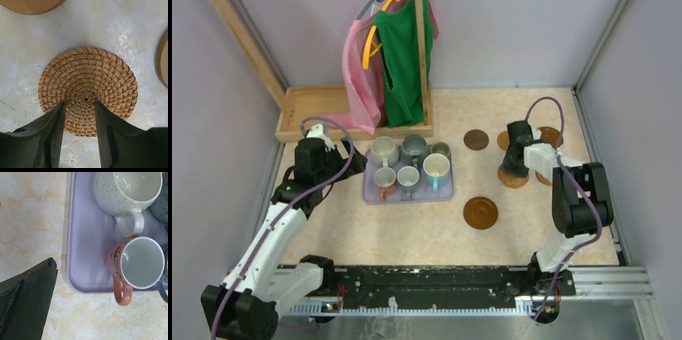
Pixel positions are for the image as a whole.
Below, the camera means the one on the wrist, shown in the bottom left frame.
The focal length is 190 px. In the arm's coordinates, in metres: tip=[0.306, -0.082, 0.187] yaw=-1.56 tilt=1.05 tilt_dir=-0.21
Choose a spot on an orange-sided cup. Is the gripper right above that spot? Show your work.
Orange-sided cup: pixel (141, 262)
Going straight down, the gripper lands at: (75, 263)
Gap right in the picture ≈ 0.094 m
Gap up in the picture ≈ 0.001 m
Picture right, in the arm's axes = (cos(yaw), sin(yaw)) = (cos(-1.56), sin(-1.56)) = (0.011, -1.000)
Picture up, in the arm's axes = (-sin(yaw), cos(yaw)) = (1.000, 0.011)
Move = gap right × picture right + gap up × picture up = 0.094 × (0.011, -1.000) + 0.001 × (1.000, 0.011) = (0.002, -0.094) m
New position = tip + move = (0.306, -0.082) + (0.002, -0.094) = (0.308, -0.176) m
Length of the move = √(0.002² + (-0.094)²) = 0.094 m
Lined up (within 0.02 m)? 0.094 ≥ 0.02, so no
